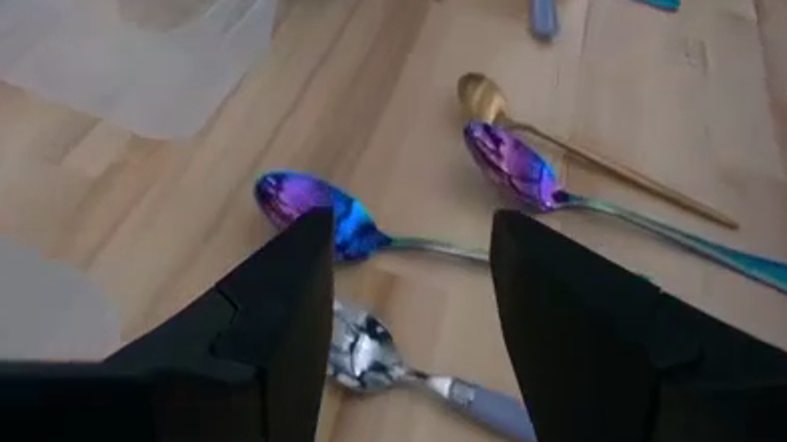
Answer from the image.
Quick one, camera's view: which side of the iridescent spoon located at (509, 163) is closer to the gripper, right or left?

left

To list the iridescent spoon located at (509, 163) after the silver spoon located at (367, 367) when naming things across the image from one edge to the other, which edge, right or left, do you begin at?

left

